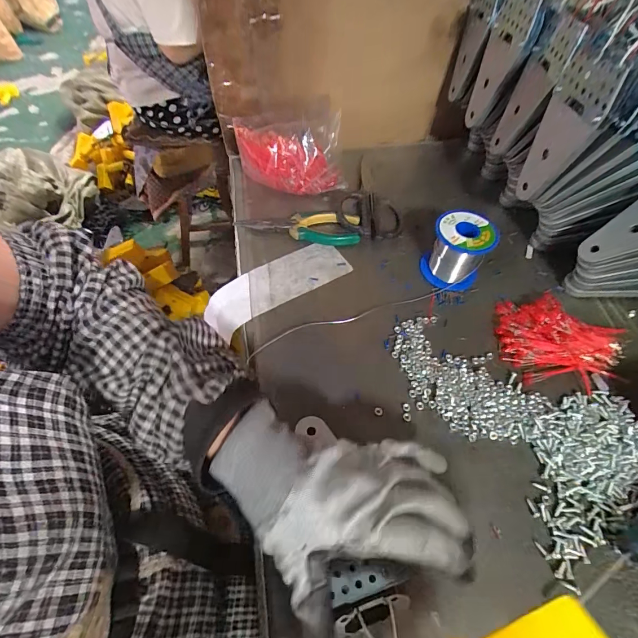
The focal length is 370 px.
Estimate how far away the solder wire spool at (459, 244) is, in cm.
40.7
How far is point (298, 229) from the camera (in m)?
0.447
